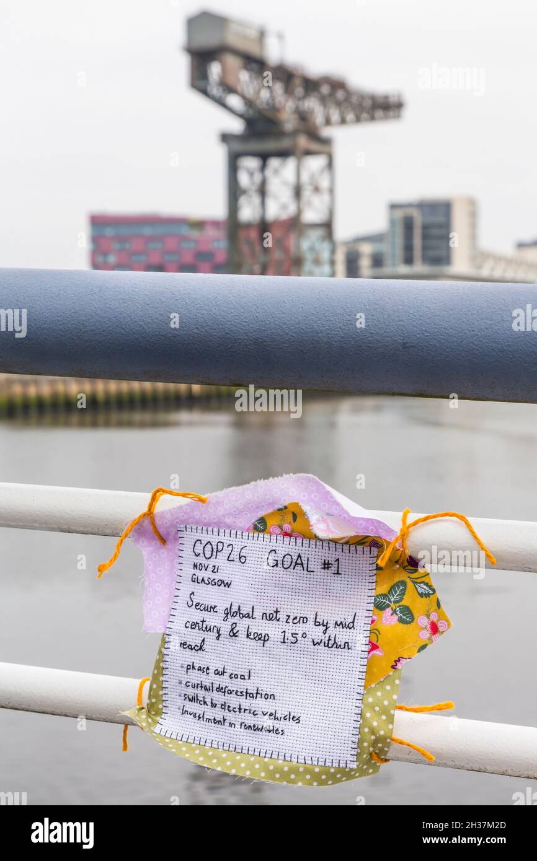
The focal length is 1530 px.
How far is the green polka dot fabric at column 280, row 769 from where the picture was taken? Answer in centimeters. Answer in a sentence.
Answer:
Its depth is about 110.1cm.
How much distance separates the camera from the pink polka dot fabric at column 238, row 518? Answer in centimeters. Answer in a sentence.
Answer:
It's roughly 113.0cm from the lens.
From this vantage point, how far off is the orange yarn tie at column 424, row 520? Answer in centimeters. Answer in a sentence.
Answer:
I'd say 105.9cm.
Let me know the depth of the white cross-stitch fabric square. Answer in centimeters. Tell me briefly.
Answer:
Around 110.4cm.
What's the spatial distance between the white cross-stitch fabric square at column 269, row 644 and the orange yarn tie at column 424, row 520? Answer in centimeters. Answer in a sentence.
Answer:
That's roughly 14.8cm.
